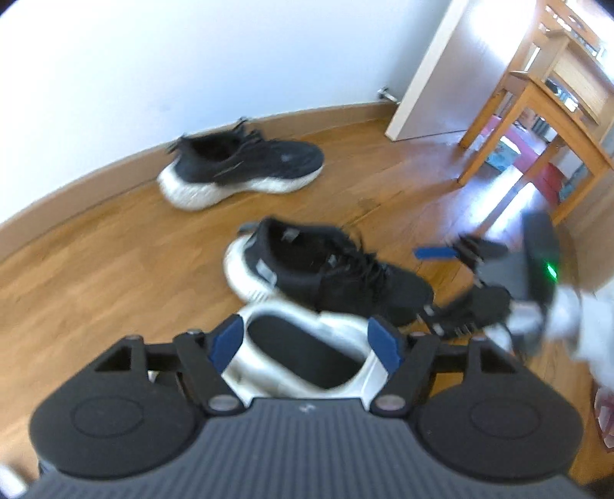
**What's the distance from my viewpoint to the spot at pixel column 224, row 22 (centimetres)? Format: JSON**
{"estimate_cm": 30.8}

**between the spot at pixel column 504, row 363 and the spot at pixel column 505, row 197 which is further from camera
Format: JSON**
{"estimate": "spot at pixel column 505, row 197"}

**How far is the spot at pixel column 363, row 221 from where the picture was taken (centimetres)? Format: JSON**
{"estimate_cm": 47.0}

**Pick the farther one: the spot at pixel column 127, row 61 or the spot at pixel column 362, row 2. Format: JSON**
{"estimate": "spot at pixel column 362, row 2"}

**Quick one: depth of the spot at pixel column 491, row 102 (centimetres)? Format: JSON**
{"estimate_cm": 75.9}

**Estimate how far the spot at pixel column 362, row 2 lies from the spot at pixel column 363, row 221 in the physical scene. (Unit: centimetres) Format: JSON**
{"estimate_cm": 45.4}

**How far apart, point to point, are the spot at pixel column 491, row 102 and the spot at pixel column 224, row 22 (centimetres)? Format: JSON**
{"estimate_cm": 90.1}

